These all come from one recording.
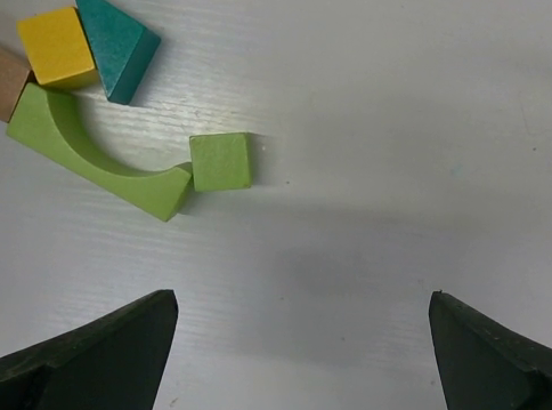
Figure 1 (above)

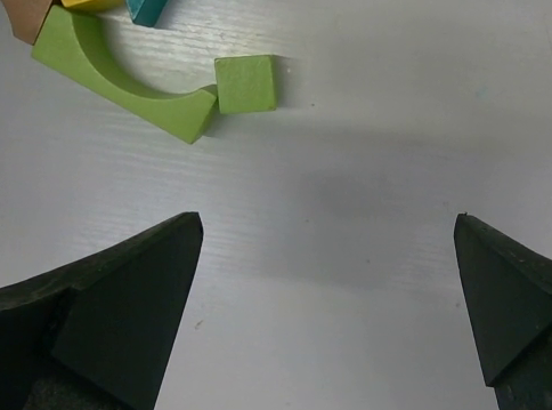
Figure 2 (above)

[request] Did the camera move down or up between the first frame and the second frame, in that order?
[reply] down
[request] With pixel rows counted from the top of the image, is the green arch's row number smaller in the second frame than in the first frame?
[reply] yes
